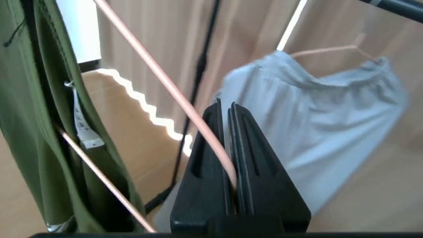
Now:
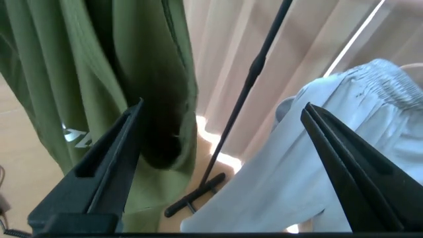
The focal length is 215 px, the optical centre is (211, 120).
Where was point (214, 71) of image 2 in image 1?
[176, 72]
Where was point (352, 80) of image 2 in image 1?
[260, 69]
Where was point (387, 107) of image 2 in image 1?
[291, 88]
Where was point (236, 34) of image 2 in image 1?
[190, 36]
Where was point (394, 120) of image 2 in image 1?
[300, 98]
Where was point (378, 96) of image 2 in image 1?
[281, 79]
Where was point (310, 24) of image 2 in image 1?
[250, 22]
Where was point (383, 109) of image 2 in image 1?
[288, 90]
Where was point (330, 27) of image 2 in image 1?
[267, 24]
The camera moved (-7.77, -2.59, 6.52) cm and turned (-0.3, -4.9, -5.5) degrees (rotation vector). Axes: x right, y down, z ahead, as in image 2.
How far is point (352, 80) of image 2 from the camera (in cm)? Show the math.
Match in image 1: (260, 69)
Lens distortion: small
With the camera's turn undone = (260, 69) rotated by (0.3, 4.9, 5.5) degrees = (285, 72)
Disparity in x = 285 - 352 = -67 px
Pixels from centre = 285 - 211 = 74 px
Depth = (focal length * move right - pixels from centre * move ahead) / disparity = (215 * (-7.77) - 74 * 6.52) / (-67) = (-1670.55 - 482.48) / (-67) = -2153.03 / (-67) = 32.1 cm
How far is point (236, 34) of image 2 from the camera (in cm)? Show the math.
Match in image 1: (190, 36)
Lens distortion: small
With the camera's turn undone = (190, 36) rotated by (0.3, 4.9, 5.5) degrees = (217, 34)
Disparity in x = 217 - 236 = -19 px
Pixels from centre = 217 - 211 = 6 px
Depth = (focal length * move right - pixels from centre * move ahead) / disparity = (215 * (-7.77) - 6 * 6.52) / (-19) = (-1670.55 - 39.12) / (-19) = -1709.67 / (-19) = 90.0 cm
